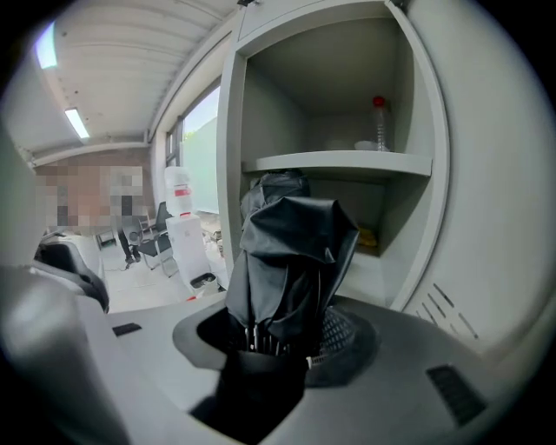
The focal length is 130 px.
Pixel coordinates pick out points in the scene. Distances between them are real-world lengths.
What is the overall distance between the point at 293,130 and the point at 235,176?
25.1 centimetres

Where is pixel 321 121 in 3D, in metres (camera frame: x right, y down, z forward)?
(0.158, -0.375, 0.397)

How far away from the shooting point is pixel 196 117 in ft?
5.014

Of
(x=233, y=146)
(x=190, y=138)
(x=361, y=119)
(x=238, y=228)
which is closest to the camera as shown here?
(x=233, y=146)

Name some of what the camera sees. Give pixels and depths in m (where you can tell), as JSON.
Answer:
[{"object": "umbrella", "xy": [291, 253]}, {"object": "bottle", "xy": [379, 121], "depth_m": 0.253}, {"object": "shelf", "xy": [347, 162], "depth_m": 0.140}]

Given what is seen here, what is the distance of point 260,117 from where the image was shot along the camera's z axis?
0.694ft

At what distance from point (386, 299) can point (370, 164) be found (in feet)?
0.686

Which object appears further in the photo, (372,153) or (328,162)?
(328,162)

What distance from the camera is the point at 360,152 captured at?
12.8cm

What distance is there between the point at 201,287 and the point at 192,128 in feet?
7.688

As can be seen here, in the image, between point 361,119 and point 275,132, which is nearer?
point 275,132

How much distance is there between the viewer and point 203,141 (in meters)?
1.484

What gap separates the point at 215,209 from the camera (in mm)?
1611

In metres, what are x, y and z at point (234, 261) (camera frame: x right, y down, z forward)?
(-0.081, 0.070, 0.230)

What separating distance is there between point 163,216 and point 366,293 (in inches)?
91.79

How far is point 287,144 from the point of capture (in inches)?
12.35

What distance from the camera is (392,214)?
0.824ft

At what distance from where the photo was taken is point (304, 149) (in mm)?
408
